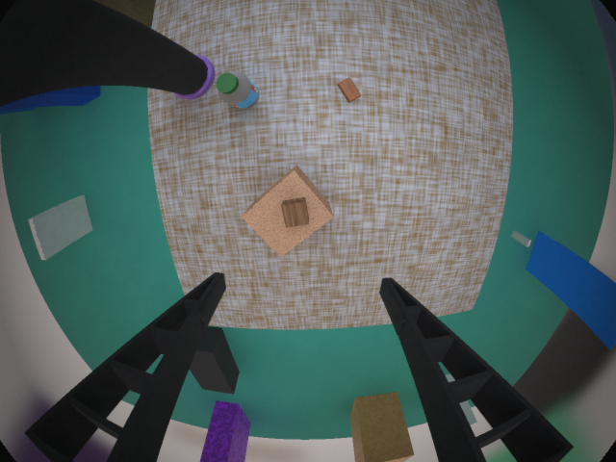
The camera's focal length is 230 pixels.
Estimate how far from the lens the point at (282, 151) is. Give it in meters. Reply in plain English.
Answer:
0.40 meters.
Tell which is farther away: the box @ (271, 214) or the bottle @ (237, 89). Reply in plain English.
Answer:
The box is further.
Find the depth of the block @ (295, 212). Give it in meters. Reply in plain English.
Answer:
Roughly 0.33 meters from the viewpoint.
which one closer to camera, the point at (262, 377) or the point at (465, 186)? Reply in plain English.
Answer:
The point at (465, 186) is closer to the camera.
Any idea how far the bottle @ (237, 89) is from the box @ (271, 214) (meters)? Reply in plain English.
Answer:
It's about 0.20 meters.
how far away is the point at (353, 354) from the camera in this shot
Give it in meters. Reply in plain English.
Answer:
It's 1.91 meters away.
